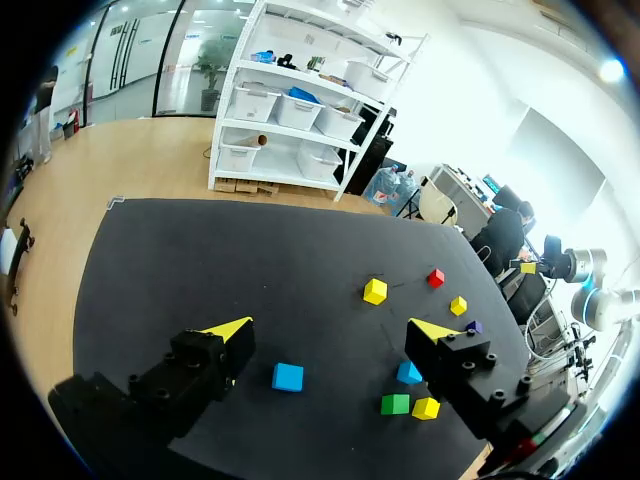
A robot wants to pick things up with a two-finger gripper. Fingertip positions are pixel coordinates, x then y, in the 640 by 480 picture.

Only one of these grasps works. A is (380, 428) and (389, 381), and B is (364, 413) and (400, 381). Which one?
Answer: A

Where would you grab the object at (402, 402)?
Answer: [[374, 424], [405, 388]]

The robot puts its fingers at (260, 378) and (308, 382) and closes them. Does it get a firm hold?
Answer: Yes

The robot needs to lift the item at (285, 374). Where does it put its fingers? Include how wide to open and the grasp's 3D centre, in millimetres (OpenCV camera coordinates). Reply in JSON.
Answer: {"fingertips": [[263, 375], [305, 381]], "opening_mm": 54, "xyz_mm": [-54, 163, 214]}

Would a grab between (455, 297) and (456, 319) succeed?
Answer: Yes

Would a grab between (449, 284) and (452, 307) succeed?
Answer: No

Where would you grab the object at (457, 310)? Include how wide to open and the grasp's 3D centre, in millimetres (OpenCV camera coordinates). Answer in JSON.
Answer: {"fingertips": [[455, 296], [458, 321]], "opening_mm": 77, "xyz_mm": [317, 160, 438]}

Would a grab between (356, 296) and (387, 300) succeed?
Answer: Yes

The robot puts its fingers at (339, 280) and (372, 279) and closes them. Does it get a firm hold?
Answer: No

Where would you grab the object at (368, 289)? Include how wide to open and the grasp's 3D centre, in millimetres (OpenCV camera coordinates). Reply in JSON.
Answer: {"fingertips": [[353, 295], [389, 293]], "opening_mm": 81, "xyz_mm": [77, 89, 364]}

